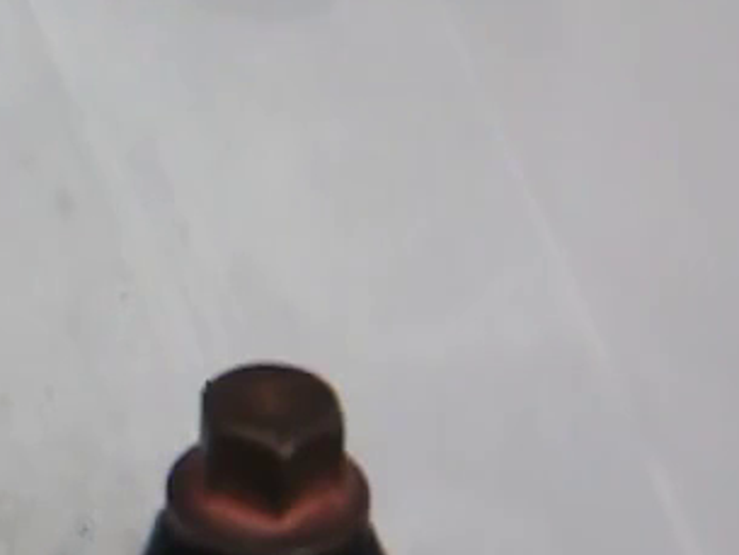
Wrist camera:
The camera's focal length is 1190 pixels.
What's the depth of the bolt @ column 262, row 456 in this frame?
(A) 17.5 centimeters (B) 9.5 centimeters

(B)

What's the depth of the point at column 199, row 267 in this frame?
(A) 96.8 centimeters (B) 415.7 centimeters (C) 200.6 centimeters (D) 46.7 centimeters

(D)

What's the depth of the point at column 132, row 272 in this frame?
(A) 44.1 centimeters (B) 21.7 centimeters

(A)

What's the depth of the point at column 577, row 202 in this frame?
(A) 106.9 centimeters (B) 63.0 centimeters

(B)

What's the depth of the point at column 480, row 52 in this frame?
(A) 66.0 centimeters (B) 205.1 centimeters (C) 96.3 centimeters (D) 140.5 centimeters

(A)

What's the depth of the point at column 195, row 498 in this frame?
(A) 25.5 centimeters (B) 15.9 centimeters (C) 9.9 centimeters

(C)

